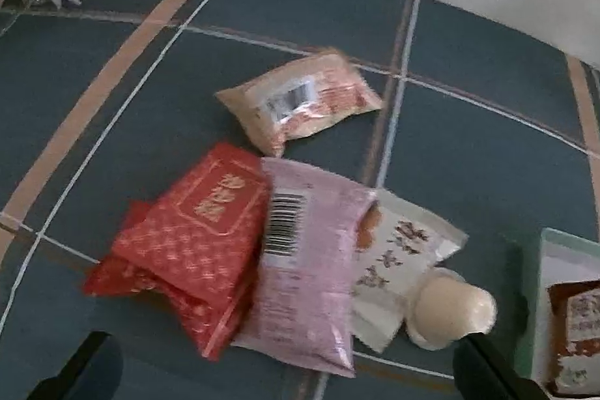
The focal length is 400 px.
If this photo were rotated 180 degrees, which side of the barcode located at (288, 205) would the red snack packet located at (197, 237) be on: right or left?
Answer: Right.
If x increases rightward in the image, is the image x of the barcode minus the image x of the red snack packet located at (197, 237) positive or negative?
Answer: Positive.
